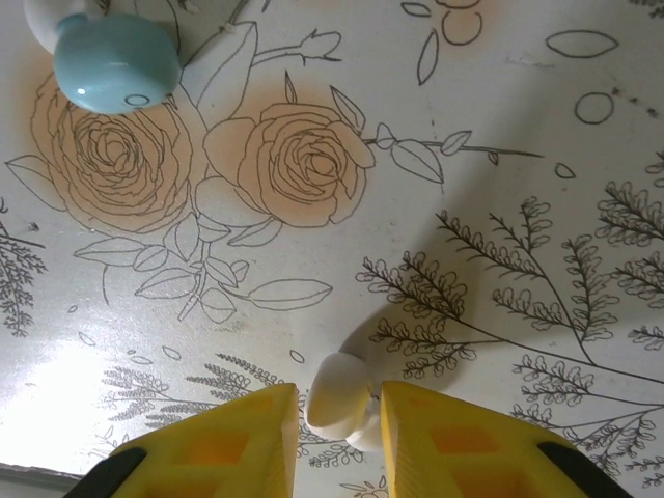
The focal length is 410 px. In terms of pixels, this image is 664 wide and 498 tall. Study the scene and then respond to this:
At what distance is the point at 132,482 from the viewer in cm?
5.5

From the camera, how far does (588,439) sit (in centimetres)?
10.1

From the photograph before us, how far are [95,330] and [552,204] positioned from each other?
116mm

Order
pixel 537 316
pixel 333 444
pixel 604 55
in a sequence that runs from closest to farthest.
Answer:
1. pixel 604 55
2. pixel 537 316
3. pixel 333 444

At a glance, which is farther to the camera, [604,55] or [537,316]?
[537,316]

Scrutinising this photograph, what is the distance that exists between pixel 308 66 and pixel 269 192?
26 mm

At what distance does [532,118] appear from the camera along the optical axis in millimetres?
74

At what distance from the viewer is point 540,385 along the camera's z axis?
9.7 cm

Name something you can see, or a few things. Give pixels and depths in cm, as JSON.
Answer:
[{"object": "pale-blue case", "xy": [114, 60], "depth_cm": 6.7}, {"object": "flowered worktop", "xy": [498, 156], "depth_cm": 7.7}, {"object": "loose earbud", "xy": [340, 396], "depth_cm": 9.3}]

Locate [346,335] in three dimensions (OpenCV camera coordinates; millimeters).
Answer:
(3, 21, 98)

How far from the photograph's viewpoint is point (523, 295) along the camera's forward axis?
3.46 inches

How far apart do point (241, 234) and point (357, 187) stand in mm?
29

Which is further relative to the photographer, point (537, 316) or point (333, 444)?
point (333, 444)

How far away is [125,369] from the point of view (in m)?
0.114

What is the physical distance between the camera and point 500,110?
7.4cm

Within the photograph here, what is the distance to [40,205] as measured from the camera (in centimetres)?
9.6

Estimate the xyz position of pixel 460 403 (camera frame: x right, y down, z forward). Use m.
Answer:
(0.024, 0.030, 0.078)

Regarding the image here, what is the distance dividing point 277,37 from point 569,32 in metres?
0.051
